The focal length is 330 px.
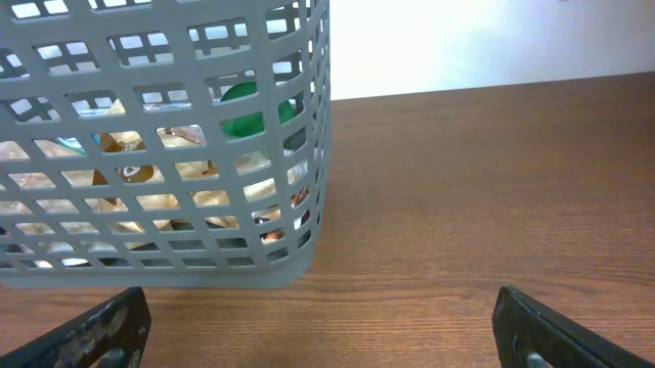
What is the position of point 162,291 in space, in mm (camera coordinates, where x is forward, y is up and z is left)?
(300, -99, 148)

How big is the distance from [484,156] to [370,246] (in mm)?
207

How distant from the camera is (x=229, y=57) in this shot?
14.2cm

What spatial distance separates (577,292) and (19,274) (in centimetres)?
47.3

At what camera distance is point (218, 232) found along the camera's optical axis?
8.96 inches

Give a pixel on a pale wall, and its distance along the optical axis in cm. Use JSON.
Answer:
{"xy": [491, 41], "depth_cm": 53.9}

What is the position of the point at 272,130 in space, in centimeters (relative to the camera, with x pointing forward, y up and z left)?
(17.2, 2.7, 2.7)

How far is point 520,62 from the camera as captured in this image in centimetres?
55.8

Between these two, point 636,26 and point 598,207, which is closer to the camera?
point 598,207

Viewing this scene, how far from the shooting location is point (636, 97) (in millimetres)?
492

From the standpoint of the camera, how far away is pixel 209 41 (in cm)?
39.2

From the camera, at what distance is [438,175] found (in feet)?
1.292

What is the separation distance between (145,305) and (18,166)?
0.168 metres

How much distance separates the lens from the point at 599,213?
0.319 metres

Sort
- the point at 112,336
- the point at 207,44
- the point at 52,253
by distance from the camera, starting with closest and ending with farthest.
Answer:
the point at 112,336 < the point at 52,253 < the point at 207,44

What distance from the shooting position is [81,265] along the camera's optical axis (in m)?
0.281

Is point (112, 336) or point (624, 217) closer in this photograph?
point (112, 336)

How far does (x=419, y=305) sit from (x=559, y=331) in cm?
20.9
